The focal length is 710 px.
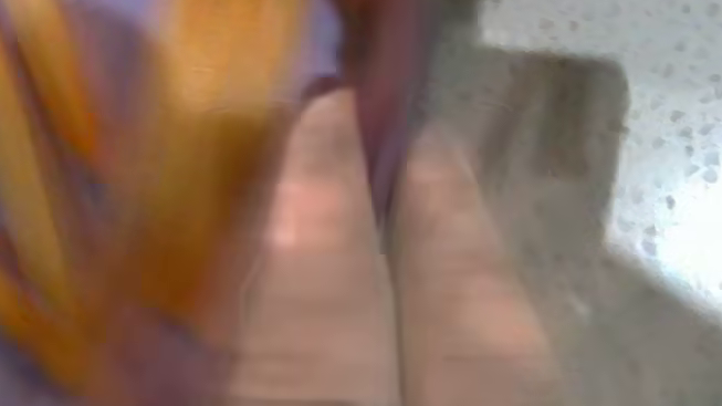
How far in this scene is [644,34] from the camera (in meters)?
0.161

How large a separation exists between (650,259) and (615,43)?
0.050m

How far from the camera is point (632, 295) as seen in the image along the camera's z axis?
17.4 cm

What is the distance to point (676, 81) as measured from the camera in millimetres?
162

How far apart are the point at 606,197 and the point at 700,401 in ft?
0.173

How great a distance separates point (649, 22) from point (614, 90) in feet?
0.054

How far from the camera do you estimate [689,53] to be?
16.0 centimetres

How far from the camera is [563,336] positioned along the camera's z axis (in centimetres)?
17.9

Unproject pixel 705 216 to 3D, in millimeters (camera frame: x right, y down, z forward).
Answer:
(77, 3, 166)

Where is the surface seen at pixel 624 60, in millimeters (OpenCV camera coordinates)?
(59, -32, 163)

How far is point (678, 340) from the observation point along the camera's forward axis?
0.571 feet

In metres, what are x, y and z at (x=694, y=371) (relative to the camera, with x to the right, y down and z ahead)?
(0.077, 0.039, 0.175)

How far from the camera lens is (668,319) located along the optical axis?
17.3 centimetres

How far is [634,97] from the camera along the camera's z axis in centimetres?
16.5

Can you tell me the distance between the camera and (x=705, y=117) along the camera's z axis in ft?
0.531
